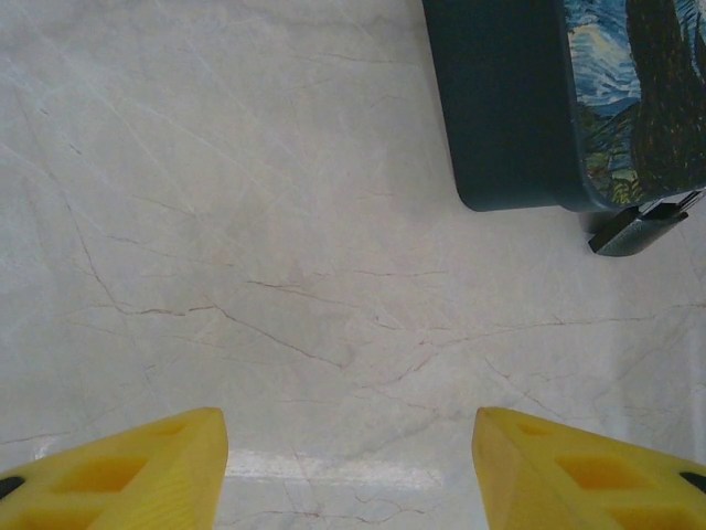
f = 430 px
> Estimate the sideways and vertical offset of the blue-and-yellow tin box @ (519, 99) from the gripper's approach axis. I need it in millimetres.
56 millimetres to the right, then 59 millimetres up.
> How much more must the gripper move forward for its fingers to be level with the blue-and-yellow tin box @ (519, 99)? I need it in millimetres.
About 83 millimetres.
